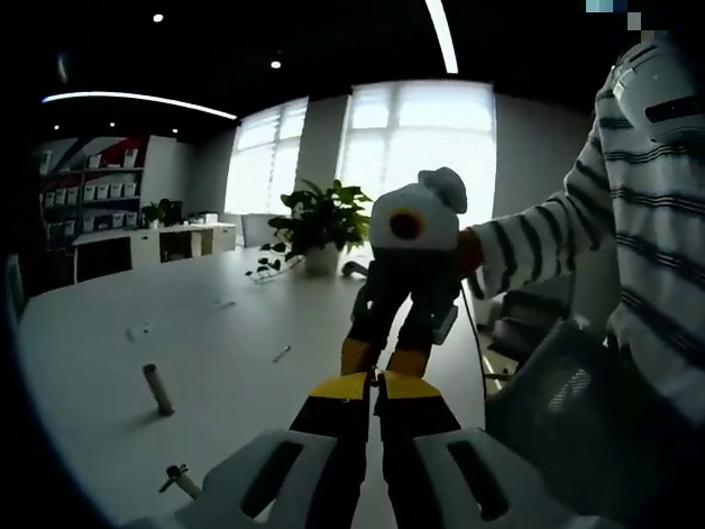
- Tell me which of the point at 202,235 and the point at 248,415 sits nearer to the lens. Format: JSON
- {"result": "point at 248,415"}
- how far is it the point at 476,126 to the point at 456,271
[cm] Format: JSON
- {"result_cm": 255.2}
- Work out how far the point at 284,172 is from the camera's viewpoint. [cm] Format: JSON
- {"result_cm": 313.3}
